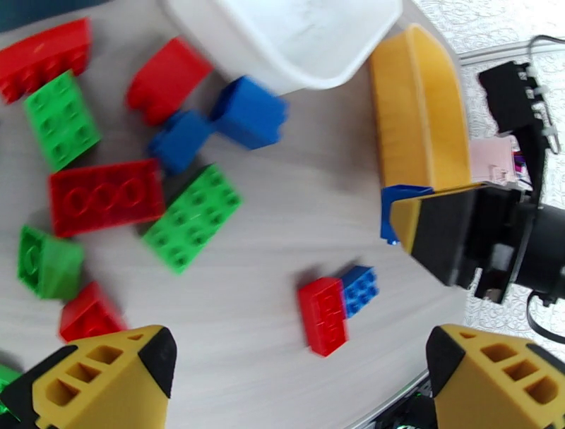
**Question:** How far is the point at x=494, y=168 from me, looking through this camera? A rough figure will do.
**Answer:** 49 cm.

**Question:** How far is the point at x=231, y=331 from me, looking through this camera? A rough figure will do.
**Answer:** 20 cm.

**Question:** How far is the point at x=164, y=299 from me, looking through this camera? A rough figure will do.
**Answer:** 17 cm.

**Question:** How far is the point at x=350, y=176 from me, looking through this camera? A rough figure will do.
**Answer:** 29 cm.

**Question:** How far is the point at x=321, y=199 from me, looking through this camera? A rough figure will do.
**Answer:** 26 cm.

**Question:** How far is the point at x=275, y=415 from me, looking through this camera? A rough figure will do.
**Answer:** 22 cm.

